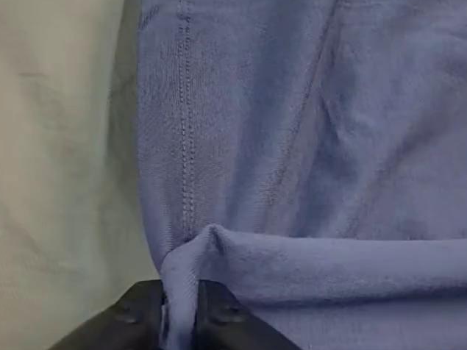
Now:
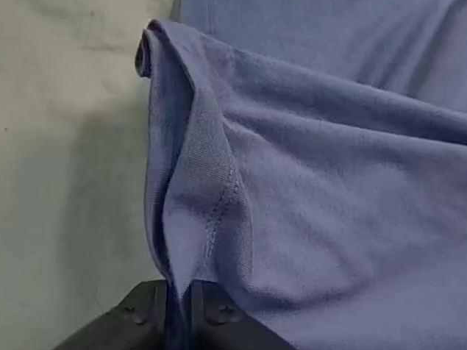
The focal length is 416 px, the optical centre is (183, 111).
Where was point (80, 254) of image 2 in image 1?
[87, 25]
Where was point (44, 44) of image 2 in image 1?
out of view
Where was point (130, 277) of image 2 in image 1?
[135, 36]
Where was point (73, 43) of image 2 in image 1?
out of view
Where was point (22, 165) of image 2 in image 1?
out of view
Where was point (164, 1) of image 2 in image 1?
out of view
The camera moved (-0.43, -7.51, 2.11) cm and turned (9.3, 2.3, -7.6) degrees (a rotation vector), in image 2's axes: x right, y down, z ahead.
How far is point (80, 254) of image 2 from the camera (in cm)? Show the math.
Same point in image 1: (87, 25)
Lens distortion: too large to triangulate
Depth by eye: about 16.6 cm
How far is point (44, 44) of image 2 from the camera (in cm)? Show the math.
Same point in image 1: out of view, so can't triangulate
Depth by eye: about 22.5 cm
